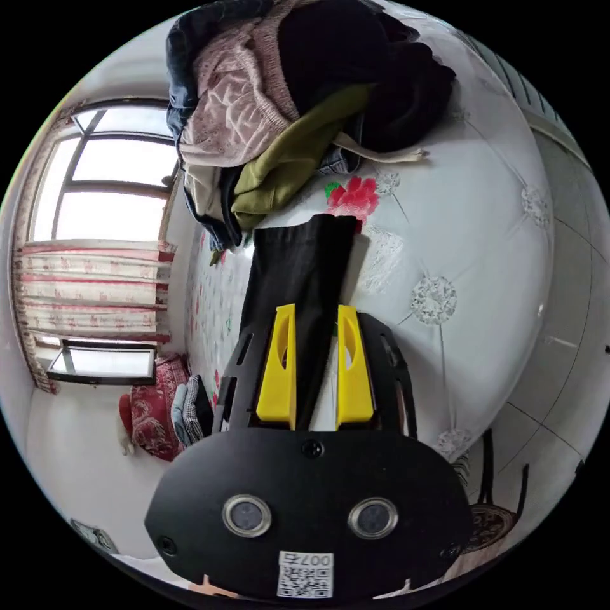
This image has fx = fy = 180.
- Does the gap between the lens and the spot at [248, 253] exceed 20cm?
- Yes
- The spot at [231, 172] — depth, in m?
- 0.292m
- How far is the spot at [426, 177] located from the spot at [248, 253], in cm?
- 36.2cm
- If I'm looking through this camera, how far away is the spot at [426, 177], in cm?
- 10.8cm
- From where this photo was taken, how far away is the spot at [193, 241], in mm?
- 1486mm
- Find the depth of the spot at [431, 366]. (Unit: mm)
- 108mm
